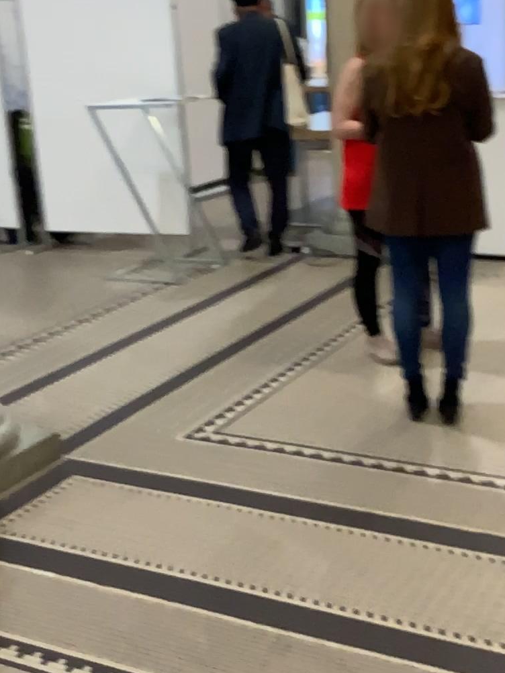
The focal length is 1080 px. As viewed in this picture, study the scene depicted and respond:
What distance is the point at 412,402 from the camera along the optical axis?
4.28 m

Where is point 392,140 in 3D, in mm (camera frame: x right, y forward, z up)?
(505, 3887, 705)

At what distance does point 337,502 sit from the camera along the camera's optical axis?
3.57 metres

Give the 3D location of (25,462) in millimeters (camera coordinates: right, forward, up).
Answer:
(-823, 3918, -457)

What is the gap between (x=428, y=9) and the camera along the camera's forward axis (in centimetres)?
377

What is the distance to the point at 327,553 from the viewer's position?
3228 millimetres

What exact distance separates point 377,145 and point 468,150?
330 mm

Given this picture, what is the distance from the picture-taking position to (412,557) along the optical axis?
317 cm

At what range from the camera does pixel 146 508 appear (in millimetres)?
3595

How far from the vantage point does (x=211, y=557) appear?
10.6 ft

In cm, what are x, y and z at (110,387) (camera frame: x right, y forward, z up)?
(-62, 474, -22)

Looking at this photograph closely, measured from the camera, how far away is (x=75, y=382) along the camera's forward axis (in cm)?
481

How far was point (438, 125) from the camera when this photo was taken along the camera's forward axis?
12.5 ft
